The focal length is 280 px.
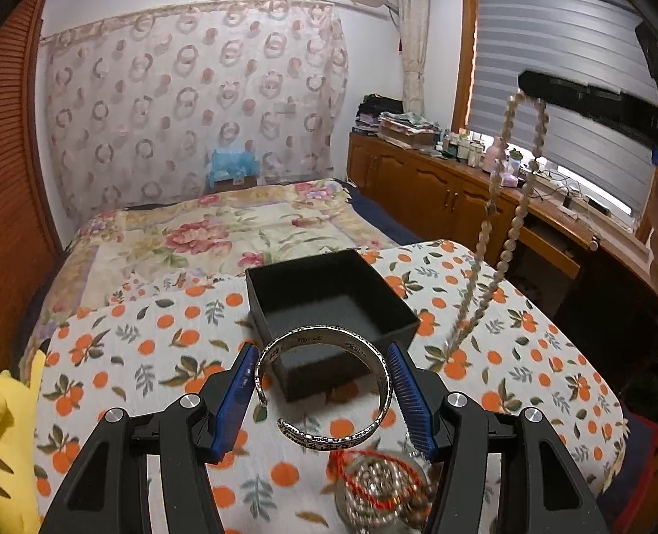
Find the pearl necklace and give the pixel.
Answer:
(509, 207)

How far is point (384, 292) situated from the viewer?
275 mm

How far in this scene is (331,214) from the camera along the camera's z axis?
1226 millimetres

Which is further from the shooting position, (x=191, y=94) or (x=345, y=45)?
(x=345, y=45)

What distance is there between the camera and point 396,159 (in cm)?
175.3

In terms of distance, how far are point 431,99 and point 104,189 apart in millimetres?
2541

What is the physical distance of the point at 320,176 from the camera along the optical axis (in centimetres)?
216.1

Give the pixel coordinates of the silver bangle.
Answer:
(324, 389)

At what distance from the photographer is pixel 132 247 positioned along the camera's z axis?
2.912 ft

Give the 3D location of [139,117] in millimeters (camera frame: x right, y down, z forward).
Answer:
(-1271, -1036, 1324)

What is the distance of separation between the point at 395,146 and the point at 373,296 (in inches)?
68.40

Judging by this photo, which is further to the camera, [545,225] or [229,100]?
[229,100]

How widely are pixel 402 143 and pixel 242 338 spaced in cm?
178.5

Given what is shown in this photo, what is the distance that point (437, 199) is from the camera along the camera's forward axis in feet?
4.953

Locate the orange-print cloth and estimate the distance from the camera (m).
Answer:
(145, 344), 0.240 m

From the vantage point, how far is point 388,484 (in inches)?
5.73

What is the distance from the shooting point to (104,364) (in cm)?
20.6

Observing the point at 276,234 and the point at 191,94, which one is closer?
the point at 276,234

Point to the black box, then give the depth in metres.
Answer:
[331,313], 0.311 metres

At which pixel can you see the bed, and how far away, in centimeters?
(218,238), 98.2 centimeters

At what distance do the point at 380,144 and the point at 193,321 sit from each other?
1.926m

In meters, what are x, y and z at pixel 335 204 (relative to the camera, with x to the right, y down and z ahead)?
(0.032, -0.310, 1.333)
